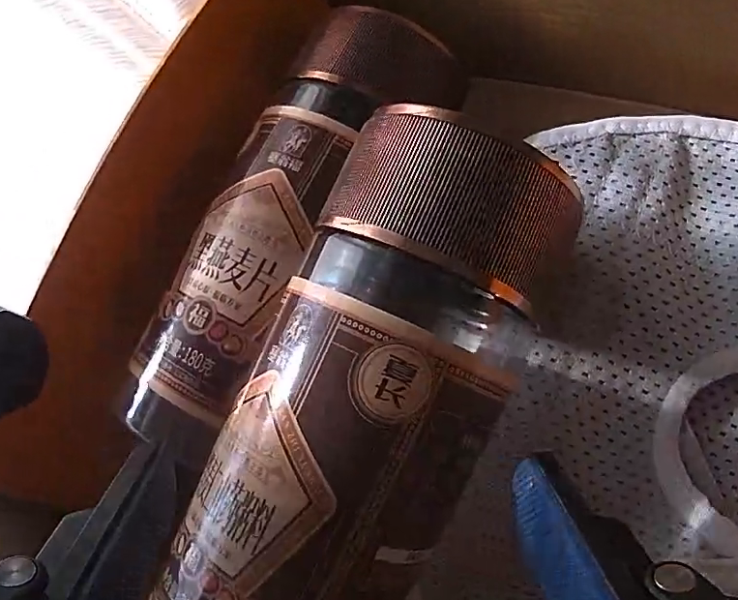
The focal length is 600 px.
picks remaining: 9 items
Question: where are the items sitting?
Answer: Inside an open box

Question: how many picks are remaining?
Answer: 9 items

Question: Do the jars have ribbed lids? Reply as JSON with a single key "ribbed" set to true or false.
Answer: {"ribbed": true}

Question: When you look at this photo, can you tell me which of the two, the bigger jar @ <360, 411> or the smaller jar @ <244, 237>, is positioned farther away from the camera that took it?
Answer: The smaller jar

Question: Depth to the spot at <572, 85>, please. Answer in inches.
Answer: 8.9 inches

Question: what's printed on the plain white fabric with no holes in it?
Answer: Nothing visible, and the fabric is perforated

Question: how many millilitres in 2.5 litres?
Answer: 2500 ml

